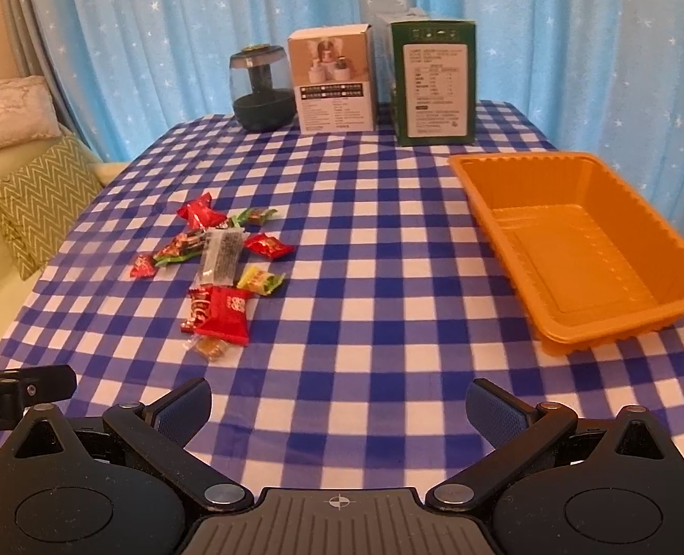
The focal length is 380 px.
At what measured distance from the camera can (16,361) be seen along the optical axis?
13.25 inches

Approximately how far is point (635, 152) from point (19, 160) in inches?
72.19

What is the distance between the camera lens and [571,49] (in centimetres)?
64.9

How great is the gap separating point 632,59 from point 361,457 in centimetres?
92.5

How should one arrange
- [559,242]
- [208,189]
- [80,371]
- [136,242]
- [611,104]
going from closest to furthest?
[80,371]
[559,242]
[136,242]
[208,189]
[611,104]

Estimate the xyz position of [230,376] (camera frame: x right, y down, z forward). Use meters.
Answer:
(-0.093, 0.083, 0.313)

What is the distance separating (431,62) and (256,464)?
544mm

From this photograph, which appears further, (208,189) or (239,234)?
(208,189)

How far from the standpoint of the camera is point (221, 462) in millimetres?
255

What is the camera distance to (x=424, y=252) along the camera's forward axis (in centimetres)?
40.4

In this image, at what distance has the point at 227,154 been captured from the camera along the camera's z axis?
650mm

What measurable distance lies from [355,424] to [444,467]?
0.237 feet

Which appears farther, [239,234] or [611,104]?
[611,104]

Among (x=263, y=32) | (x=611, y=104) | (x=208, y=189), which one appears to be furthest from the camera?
(x=263, y=32)

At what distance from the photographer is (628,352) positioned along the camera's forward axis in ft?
0.91

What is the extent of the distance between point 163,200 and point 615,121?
95.3 centimetres

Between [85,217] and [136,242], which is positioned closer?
[136,242]

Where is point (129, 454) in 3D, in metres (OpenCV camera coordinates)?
(-0.044, 0.037, 0.067)

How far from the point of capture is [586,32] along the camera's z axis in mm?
597

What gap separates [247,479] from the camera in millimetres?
245

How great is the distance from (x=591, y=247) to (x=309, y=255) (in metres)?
0.32

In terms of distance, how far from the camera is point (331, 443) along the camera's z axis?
0.859 ft

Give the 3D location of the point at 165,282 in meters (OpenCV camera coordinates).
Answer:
(-0.199, 0.004, 0.412)
